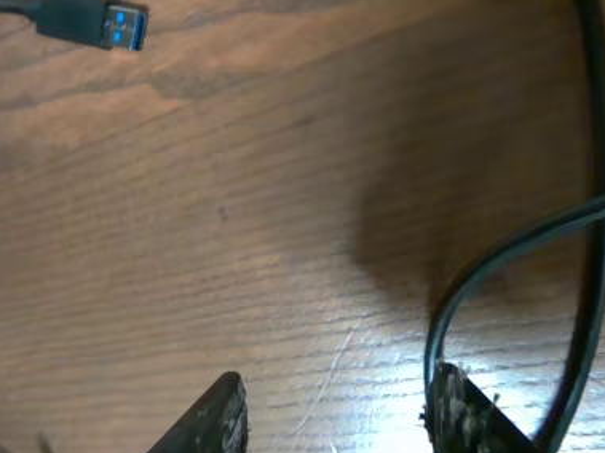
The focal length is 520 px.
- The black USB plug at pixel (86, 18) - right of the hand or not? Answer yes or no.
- No.
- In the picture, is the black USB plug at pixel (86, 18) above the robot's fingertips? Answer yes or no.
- Yes.
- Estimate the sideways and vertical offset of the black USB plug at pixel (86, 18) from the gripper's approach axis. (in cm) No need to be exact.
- Left 8 cm and up 7 cm.
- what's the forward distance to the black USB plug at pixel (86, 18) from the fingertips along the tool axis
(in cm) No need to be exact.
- Around 11 cm.
